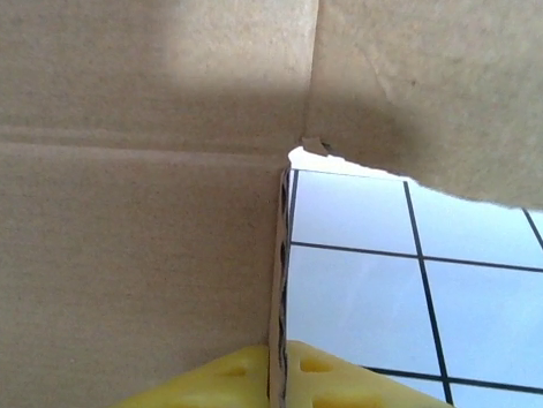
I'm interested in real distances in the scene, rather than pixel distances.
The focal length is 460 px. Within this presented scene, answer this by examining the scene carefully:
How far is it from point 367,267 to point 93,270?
0.267 metres

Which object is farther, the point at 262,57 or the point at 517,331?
the point at 517,331

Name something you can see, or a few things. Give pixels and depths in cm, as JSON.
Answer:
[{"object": "paper box", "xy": [78, 211], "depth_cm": 8.3}]

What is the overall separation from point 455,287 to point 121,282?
0.285 metres

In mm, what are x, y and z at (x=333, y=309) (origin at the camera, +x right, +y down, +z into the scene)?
(41, 70, 303)

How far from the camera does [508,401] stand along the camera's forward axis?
0.847ft

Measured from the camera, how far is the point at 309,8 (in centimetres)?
6.0

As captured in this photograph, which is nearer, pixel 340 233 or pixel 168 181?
pixel 168 181

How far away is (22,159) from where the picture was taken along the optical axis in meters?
0.078

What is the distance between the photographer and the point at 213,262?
87 millimetres

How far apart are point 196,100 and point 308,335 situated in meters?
0.240

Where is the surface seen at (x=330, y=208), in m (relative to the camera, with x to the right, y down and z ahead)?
(0.049, 0.003, 0.384)

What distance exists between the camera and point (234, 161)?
0.074 meters

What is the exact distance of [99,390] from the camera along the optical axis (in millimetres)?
111

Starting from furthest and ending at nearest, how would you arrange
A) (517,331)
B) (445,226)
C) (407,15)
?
(445,226) > (517,331) > (407,15)

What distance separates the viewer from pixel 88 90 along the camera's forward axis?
71 mm

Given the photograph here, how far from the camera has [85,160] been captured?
0.077 metres
